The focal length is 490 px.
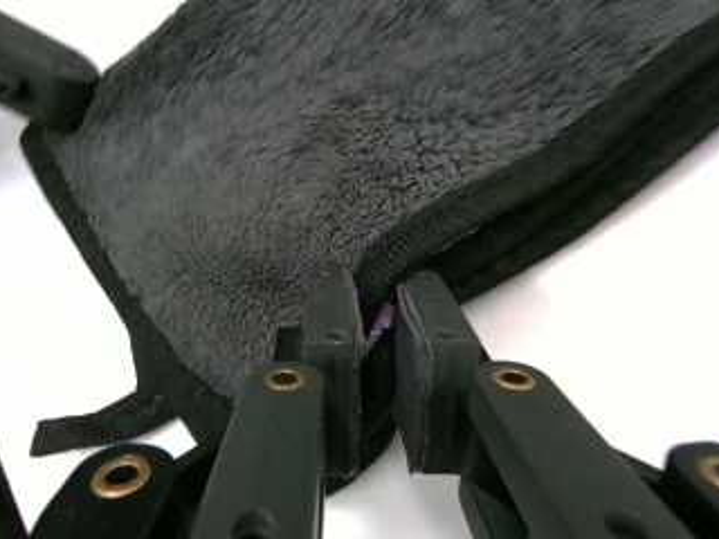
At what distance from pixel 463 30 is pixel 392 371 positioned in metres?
0.11

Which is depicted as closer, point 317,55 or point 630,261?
point 630,261

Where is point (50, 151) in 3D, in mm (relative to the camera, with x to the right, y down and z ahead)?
(-111, -42, 166)

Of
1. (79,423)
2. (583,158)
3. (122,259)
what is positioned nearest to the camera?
(583,158)

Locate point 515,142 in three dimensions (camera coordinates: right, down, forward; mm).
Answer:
(37, -30, 118)

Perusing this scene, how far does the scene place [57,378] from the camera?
0.14m

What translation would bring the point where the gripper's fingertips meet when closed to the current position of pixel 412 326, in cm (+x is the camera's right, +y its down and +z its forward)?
(0.8, 0.1, -3.0)

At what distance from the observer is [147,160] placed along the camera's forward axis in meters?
0.16

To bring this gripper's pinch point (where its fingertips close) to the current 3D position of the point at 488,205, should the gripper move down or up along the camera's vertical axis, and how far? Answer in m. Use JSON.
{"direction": "up", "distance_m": 0.022}

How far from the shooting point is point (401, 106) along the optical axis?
0.457 feet

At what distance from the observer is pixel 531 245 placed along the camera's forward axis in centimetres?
10.7

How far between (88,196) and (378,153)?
0.335 ft

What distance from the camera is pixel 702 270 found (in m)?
0.12

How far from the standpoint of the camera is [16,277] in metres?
0.17

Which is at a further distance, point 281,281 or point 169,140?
point 169,140

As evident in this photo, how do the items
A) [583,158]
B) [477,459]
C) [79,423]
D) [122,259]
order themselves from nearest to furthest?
[477,459]
[583,158]
[79,423]
[122,259]

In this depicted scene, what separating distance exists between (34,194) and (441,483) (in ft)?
0.60

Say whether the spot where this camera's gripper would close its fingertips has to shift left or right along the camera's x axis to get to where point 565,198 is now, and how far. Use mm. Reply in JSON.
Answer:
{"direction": "right", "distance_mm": 44}

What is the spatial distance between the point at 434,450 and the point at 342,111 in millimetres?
105

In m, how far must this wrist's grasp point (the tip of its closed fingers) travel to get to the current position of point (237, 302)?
0.04

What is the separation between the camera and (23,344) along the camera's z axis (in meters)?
0.15

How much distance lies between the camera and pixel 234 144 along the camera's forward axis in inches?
5.99

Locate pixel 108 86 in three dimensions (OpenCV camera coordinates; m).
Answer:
(-0.088, -0.064, 0.164)

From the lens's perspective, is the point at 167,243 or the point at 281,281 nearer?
the point at 281,281

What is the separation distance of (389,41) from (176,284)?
0.10 metres

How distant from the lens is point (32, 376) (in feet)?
0.48
